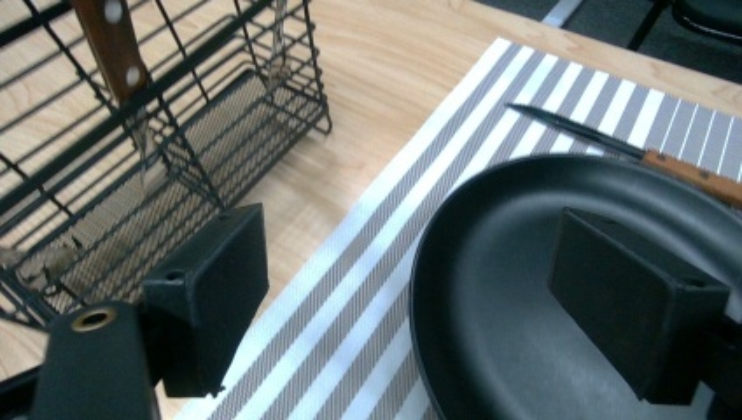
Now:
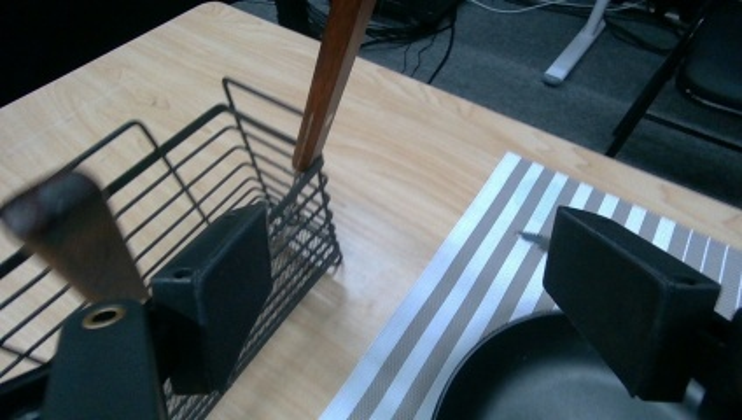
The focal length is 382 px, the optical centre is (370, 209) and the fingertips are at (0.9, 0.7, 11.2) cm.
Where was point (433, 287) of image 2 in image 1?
[422, 150]
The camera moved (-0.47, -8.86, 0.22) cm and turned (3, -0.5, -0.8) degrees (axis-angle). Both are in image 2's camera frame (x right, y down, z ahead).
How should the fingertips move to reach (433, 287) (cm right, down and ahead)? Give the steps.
Same point in image 1: (422, 150)
Lens distortion: small
Corrected for the turn = (422, 150) rotated by (-3, 0.5, 0.8) degrees = (426, 171)
Shift in y = 171 - 287 = -116 px
Pixels from centre = 171 - 209 = -38 px
Depth = (focal length * move down - pixels from centre * move ahead) / shift = (382 * (-8.86) - (-38) * 0.22) / (-116) = (-3384.52 - (-8.36)) / (-116) = -3376.16 / (-116) = 29.1 cm
Right of the camera = (x - centre x) * depth / focal length = (433 - 370) * 29.1 / 382 = 4.8 cm
Down from the camera = (y - centre y) * depth / focal length = (287 - 209) * 29.1 / 382 = 5.9 cm
Offset = (right, down, depth) - fingertips = (4.8, 5.9, 29.1) - (0.9, 0.7, 11.2) = (3.9, 5.2, 17.9) cm
If I closed now, would that point be between the fingertips? no
